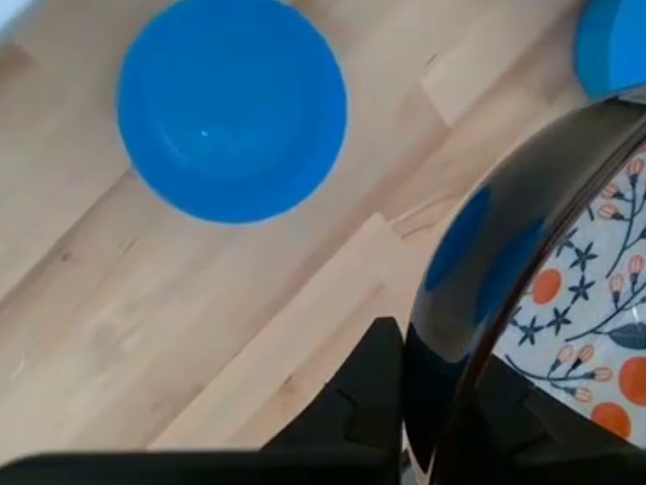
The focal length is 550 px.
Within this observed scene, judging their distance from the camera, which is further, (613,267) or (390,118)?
(390,118)

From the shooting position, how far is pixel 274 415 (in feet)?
1.380

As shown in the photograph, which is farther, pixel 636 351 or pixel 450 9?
pixel 450 9

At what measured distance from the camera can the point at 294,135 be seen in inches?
13.51

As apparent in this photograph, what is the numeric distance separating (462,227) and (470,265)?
0.014m

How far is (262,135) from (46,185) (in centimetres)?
12.4

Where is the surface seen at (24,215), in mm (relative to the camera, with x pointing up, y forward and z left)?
(15, 313, 164)

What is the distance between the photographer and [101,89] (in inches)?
12.01

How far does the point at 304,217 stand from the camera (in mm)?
373

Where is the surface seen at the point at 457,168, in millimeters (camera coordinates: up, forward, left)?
(55, 403, -102)

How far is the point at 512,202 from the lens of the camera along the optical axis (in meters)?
0.083

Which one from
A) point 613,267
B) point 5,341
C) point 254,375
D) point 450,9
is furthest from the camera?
point 254,375

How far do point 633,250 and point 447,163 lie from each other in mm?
275

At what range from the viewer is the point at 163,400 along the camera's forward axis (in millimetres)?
382

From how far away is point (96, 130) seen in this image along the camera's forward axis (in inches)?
12.25

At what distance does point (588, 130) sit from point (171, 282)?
1.014 feet

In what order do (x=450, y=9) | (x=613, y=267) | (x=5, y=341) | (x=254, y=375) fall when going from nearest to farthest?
(x=613, y=267)
(x=5, y=341)
(x=450, y=9)
(x=254, y=375)

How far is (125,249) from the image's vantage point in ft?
1.110

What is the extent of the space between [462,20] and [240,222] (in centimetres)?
20.6

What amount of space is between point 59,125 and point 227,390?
0.681ft

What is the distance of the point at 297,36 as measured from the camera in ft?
0.986

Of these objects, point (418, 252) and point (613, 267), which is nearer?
point (613, 267)

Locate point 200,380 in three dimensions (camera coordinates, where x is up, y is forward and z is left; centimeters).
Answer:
(-9.7, 38.7, 8.5)
